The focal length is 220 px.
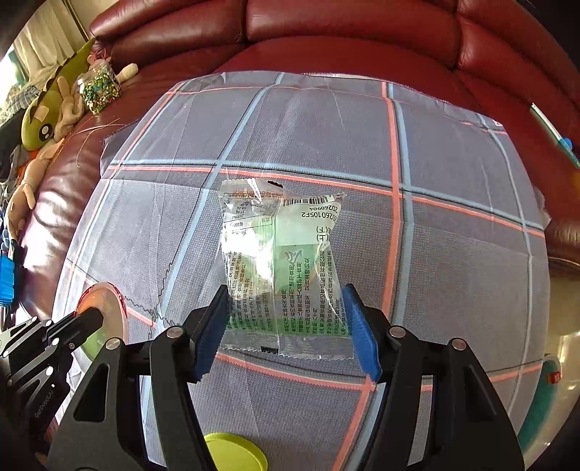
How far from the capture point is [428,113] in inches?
8.27

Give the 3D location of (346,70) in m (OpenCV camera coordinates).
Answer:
(0.122, -0.335, 0.356)

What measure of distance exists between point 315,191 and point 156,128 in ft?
0.825

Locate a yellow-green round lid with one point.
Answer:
(236, 452)

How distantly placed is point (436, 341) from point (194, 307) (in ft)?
0.595

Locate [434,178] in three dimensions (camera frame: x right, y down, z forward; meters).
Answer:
(0.139, -0.052, 0.171)

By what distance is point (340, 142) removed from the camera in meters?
0.197

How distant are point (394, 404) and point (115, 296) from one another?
0.514 ft

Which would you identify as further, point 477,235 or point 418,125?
point 418,125

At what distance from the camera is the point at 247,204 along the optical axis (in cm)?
11.6

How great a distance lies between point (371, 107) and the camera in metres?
0.217

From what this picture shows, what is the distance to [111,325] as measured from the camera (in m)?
0.110

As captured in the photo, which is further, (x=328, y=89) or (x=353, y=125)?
(x=328, y=89)

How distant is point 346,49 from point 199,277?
0.598m

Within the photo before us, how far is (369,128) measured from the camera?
0.664 ft

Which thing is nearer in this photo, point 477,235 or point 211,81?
point 477,235

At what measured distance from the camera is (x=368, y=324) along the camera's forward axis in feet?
0.262

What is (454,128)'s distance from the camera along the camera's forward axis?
196 mm
